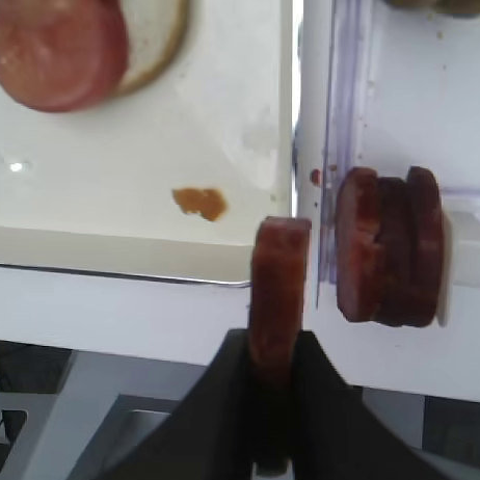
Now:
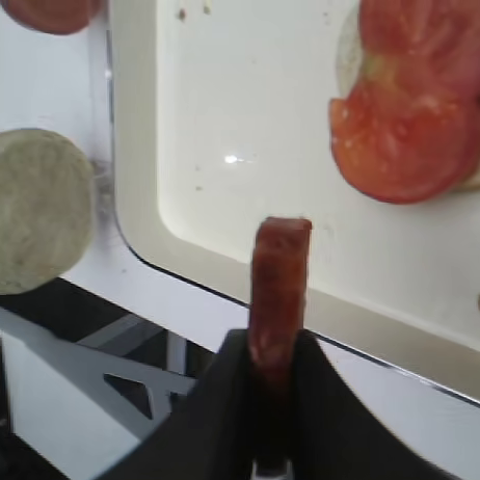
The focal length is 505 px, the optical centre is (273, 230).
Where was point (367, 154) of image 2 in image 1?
[24, 67]
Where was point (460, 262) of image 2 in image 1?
[148, 162]
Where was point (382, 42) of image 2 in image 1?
out of view
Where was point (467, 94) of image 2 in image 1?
out of view
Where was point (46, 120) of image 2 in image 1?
out of view
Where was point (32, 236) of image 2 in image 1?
out of view
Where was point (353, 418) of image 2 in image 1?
on the gripper
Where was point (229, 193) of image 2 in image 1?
out of view
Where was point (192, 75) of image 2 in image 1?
out of view
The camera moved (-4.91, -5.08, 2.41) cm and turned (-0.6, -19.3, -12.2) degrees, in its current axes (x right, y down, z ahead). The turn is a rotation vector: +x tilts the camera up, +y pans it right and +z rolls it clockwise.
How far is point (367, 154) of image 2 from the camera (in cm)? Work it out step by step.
In image 1: (24, 67)
Lens distortion: small
Without the rotation = (24, 67) rotated by (0.6, 19.3, 12.2) degrees = (246, 48)
Disparity in x = 246 - 367 = -121 px
Pixels from centre = 246 - 273 = -27 px
Depth = (focal length × move right - pixels from centre × move ahead) / disparity = (505 × (-4.91) - (-27) × 2.41) / (-121) = (-2479.55 - (-65.07)) / (-121) = -2414.48 / (-121) = 20.0 cm
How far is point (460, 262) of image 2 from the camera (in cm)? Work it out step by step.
In image 1: (148, 162)
Lens distortion: small
Without the rotation = (148, 162) rotated by (0.6, 19.3, 12.2) degrees = (337, 152)
Disparity in x = 337 - 460 = -123 px
Pixels from centre = 337 - 273 = 64 px
Depth = (focal length × move right - pixels from centre × move ahead) / disparity = (505 × (-4.91) - 64 × 2.41) / (-123) = (-2479.55 - 154.24) / (-123) = -2633.79 / (-123) = 21.4 cm
